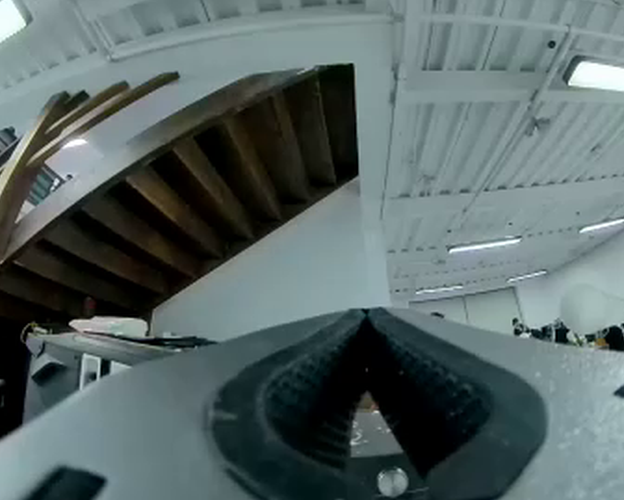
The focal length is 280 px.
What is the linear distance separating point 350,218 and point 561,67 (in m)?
2.045

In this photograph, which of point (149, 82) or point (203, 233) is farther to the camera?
point (203, 233)

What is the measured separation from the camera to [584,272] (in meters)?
4.911

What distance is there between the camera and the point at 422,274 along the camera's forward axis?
5324 millimetres

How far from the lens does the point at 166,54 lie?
1.186 meters

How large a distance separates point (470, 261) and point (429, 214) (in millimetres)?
2324

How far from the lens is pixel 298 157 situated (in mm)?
1929

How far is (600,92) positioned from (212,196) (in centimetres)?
286.3

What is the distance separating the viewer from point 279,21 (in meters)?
1.036

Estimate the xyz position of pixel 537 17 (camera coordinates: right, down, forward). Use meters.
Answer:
(1.335, -1.317, 0.942)

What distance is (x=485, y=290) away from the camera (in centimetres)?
592.7

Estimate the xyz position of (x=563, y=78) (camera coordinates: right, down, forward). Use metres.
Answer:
(1.489, -0.933, 1.034)

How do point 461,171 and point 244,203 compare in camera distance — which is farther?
point 461,171

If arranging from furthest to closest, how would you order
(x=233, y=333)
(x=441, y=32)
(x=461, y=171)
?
(x=461, y=171), (x=233, y=333), (x=441, y=32)

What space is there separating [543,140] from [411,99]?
1698mm

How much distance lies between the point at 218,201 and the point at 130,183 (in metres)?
0.566

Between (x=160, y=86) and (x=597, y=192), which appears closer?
(x=160, y=86)

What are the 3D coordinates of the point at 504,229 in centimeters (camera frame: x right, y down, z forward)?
(314.5, -19.5, 399.7)

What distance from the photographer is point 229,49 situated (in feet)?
3.808

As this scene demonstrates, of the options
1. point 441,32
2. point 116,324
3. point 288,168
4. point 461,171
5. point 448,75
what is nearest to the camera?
point 116,324

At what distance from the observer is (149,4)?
1080mm

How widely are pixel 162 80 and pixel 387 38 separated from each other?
125.5 cm

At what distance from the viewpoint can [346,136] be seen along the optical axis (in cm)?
201.9
